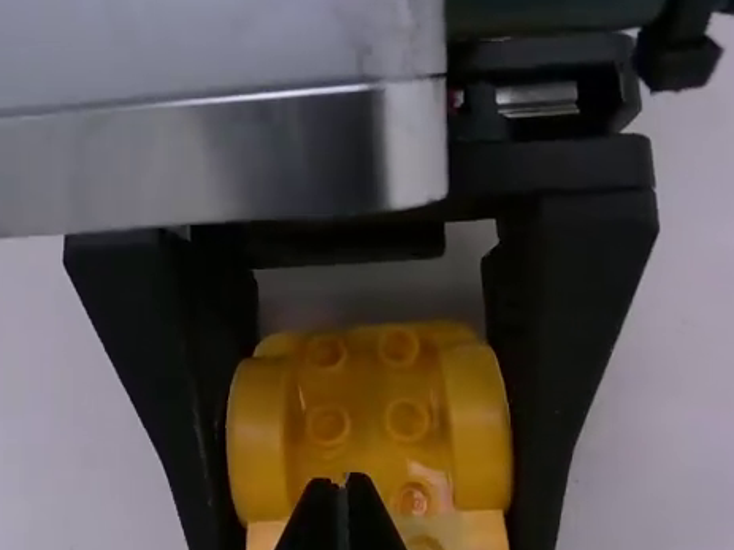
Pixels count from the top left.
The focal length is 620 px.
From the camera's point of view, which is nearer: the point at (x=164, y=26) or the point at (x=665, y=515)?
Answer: point at (x=164, y=26)
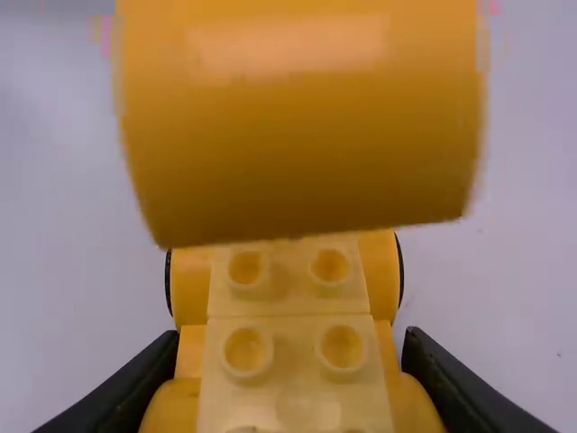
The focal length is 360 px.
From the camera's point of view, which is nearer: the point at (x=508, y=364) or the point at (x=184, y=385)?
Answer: point at (x=184, y=385)
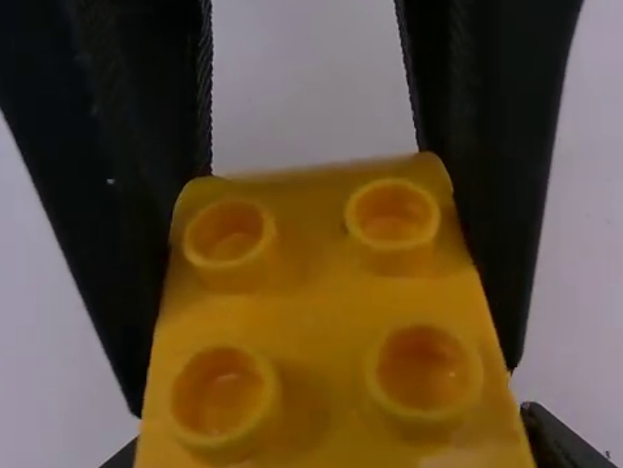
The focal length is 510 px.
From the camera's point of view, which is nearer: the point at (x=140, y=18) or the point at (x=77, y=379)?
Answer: point at (x=140, y=18)
